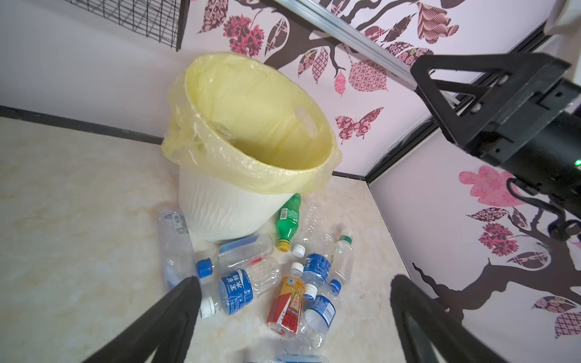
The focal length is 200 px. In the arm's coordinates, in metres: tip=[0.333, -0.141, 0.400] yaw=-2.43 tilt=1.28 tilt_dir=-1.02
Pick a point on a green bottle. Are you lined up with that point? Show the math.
Green bottle: at (287, 223)
Where the gripper would land if lowered vertically: (188, 360)
Offset right in the image ≈ 0.154 m
Offset up in the image ≈ 0.252 m
Image right, in the arm's axes = (cos(yaw), sin(yaw)) = (cos(-2.43), sin(-2.43)) = (-0.757, -0.653)
Image up, in the arm's axes = (-sin(yaw), cos(yaw)) = (0.653, -0.757)
Move = offset right × image right + offset up × image up = 0.154 × (-0.757, -0.653) + 0.252 × (0.653, -0.757) = (0.048, -0.291) m
Target = tip + move = (0.333, -0.141) + (0.048, -0.291) = (0.381, -0.432) m
Length of the move = √(0.048² + (-0.291)²) = 0.295 m
Lined up (within 0.02 m)? 0.295 ≥ 0.02, so no
